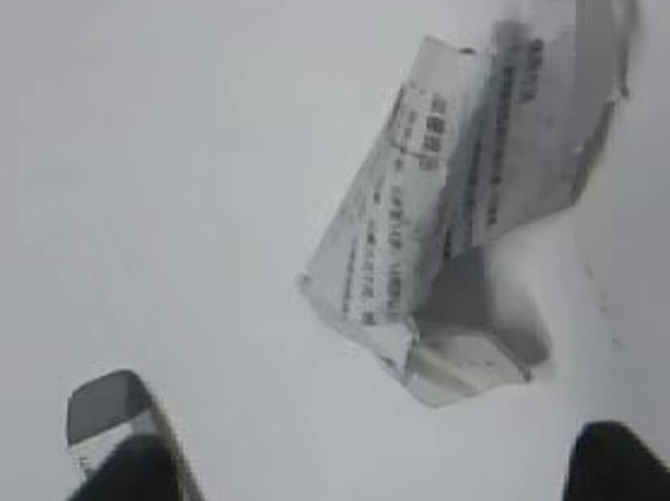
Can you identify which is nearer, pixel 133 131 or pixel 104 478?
pixel 104 478

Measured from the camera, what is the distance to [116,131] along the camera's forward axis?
238mm

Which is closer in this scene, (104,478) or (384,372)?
(104,478)

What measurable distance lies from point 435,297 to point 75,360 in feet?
0.25

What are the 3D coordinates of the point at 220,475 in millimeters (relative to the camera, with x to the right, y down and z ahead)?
(-23, 46, 240)

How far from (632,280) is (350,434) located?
62 millimetres

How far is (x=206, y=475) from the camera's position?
24.1 centimetres

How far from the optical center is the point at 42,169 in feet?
0.80

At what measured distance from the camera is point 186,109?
0.767ft

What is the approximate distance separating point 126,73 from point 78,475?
0.08 metres

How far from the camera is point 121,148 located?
0.24m

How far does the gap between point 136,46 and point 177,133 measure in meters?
0.02

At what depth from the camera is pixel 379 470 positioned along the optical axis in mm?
231

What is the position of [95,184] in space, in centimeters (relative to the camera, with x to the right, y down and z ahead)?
(-4.8, -1.3, 24.1)

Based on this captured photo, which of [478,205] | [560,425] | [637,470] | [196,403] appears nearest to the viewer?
[637,470]

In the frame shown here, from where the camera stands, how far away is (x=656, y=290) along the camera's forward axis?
0.697ft

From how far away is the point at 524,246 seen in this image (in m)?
0.22

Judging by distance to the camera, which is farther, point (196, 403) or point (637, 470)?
point (196, 403)

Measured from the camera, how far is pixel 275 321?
23.4 centimetres

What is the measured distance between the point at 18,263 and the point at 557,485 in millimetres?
118

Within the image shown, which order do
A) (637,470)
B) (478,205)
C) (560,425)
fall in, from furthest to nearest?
(560,425), (478,205), (637,470)

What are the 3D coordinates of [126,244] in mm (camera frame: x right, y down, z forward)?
(-42, -1, 241)
